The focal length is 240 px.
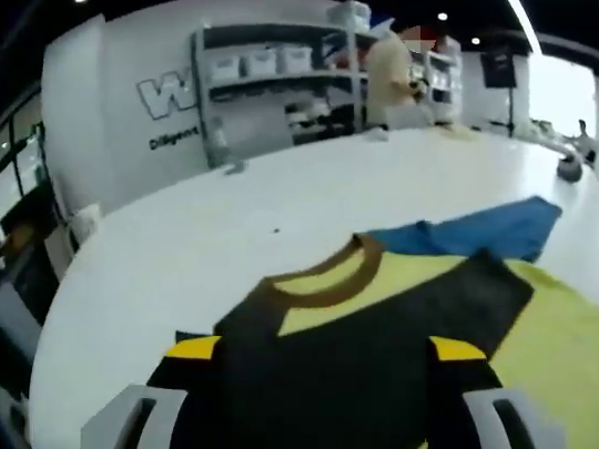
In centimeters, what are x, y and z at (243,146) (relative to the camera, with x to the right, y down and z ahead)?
(-40.8, -55.6, 160.1)

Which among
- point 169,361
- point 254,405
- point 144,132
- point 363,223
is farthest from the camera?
point 144,132

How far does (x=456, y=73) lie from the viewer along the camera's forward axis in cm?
313.8

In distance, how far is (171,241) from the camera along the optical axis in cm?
37.1

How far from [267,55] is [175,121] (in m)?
1.091

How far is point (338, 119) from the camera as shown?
2.362m

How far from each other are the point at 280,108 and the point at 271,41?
1.276 m

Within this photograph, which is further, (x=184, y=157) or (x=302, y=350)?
(x=184, y=157)

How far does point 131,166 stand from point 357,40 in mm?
2834

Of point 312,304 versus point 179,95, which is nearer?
point 312,304

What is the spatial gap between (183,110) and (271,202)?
2.231m

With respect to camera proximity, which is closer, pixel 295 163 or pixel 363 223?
pixel 363 223

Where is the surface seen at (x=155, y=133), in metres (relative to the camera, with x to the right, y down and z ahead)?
(-1.458, -0.921, 1.929)

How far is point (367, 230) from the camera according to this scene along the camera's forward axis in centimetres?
30.3

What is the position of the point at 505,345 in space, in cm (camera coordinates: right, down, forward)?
(16.0, 9.4, 11.3)

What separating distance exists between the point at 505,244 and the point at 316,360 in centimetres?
26.7

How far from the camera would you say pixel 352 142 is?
92.3 cm

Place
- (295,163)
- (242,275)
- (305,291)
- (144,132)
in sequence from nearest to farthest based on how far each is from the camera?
(305,291) < (242,275) < (295,163) < (144,132)

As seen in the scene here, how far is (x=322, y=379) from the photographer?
0.134 meters

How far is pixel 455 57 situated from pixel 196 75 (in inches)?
180.07

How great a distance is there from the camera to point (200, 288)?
9.83 inches

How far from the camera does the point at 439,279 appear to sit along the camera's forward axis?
195 mm

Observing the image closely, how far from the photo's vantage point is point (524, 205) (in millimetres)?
293
